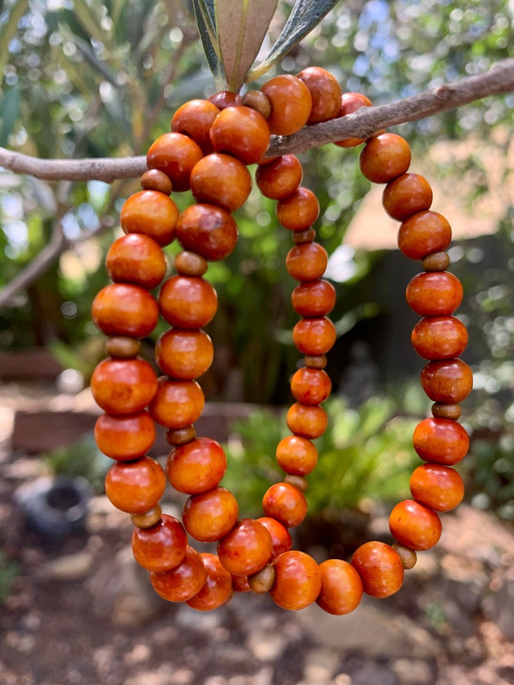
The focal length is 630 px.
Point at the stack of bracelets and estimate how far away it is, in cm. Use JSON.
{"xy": [190, 355], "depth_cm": 9.7}
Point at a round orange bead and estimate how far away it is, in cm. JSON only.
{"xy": [135, 485], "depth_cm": 9.5}
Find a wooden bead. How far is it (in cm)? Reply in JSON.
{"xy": [124, 311], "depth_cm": 9.3}
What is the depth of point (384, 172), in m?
0.11
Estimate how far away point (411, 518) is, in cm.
11.3
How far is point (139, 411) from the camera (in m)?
0.10
